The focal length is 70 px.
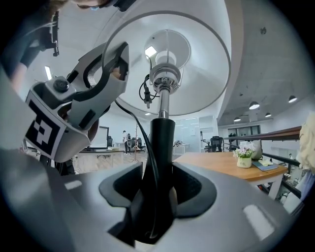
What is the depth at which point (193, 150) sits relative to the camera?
4.28m

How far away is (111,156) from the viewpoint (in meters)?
1.94

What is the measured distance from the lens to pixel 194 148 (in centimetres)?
428.5

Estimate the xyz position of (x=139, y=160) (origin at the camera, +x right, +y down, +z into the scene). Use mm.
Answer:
(-872, 1698, 3298)

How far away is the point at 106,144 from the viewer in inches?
54.21

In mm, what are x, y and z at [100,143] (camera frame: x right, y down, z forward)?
(-1201, 384, 1303)

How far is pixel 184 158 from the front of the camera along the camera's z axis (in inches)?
36.58

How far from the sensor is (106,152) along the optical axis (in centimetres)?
124.5

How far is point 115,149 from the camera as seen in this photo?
1.51 metres

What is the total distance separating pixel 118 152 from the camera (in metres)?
1.46

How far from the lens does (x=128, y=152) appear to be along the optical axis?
445.8 centimetres
